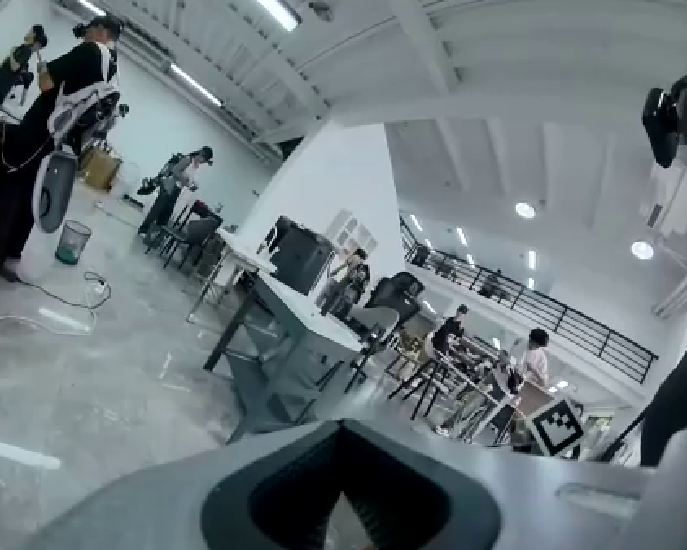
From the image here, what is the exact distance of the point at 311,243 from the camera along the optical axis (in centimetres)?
274.6

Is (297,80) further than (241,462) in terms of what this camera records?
Yes

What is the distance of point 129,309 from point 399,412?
98.05 inches

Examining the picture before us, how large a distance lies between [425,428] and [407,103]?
10.110 ft

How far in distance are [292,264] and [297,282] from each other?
21.6cm

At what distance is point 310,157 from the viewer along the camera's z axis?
2.865 m

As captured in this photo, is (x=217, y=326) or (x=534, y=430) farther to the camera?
(x=217, y=326)

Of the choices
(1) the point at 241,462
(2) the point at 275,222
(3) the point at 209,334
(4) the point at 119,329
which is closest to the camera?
(1) the point at 241,462

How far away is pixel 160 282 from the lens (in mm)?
2140

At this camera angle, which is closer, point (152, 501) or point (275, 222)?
point (152, 501)

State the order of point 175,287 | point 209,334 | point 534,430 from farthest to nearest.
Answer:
point 175,287
point 209,334
point 534,430

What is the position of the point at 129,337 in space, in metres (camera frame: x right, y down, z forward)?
(-1.306, 0.354, 1.163)

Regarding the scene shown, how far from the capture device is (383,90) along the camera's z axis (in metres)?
2.266

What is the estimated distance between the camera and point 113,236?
2.206 metres

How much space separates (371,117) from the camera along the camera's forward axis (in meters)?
2.424

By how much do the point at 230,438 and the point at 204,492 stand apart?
1.284 metres

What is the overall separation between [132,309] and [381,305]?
2.021 m

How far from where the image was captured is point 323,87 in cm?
269.7

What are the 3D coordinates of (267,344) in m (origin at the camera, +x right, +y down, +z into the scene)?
(-0.445, 0.403, 1.357)

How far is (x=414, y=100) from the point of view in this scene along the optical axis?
6.247ft

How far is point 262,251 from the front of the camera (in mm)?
2349

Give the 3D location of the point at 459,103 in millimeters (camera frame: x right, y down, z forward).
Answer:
(896, -1345, 1624)

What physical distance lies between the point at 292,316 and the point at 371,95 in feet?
8.425
